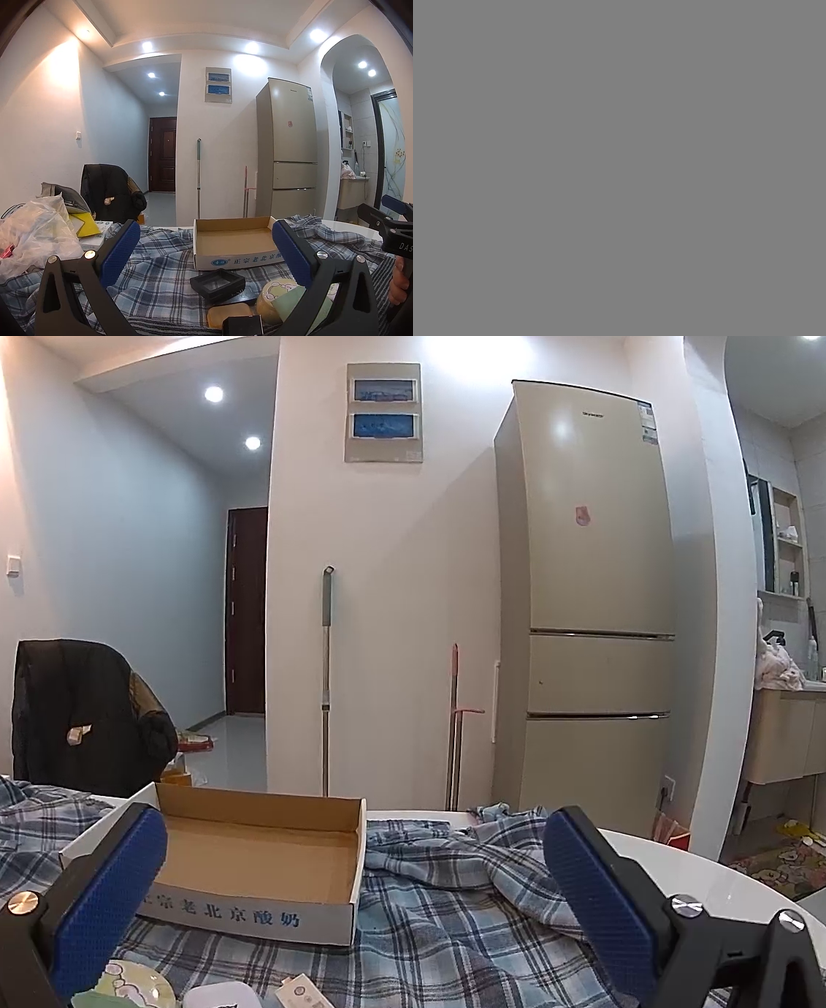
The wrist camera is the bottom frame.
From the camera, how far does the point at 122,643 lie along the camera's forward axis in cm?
252.1

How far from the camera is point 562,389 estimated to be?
47.70 inches

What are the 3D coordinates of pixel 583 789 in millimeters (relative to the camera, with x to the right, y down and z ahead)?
(558, 368, 1341)

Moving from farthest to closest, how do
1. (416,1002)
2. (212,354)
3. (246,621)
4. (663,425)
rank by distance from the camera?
(246,621) → (212,354) → (663,425) → (416,1002)

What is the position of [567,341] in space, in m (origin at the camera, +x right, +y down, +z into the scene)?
(0.828, -1.608, 1.675)

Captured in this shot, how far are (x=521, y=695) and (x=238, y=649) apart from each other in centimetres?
367.2

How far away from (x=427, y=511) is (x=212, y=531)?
310.4 centimetres

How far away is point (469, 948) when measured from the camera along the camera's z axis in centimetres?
26.5

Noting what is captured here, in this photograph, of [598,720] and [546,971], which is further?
[598,720]

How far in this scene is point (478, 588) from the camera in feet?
5.786

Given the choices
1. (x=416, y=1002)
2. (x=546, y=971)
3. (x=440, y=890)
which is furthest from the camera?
(x=440, y=890)

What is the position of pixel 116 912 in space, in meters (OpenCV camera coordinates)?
(-0.058, 0.049, 0.066)

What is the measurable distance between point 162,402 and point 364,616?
2.192 meters

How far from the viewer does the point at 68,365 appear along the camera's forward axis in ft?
4.879

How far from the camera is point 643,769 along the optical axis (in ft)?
4.400

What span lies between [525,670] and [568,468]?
2.106 ft

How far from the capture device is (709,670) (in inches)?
55.89

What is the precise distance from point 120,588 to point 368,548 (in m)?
1.857

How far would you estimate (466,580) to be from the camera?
5.774 feet

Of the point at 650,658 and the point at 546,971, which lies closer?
the point at 546,971

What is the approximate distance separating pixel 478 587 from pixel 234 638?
334.2cm

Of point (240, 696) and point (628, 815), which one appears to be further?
point (240, 696)

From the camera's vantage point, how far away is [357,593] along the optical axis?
1.755m
